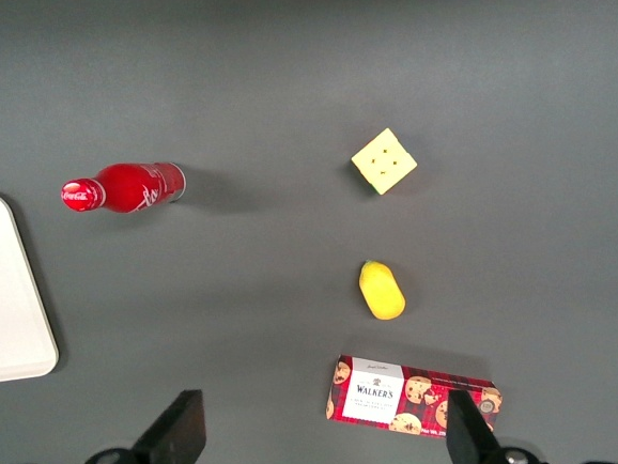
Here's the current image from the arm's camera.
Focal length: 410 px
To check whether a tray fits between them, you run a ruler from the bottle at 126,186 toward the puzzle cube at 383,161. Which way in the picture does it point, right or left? right
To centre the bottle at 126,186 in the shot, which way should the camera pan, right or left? left
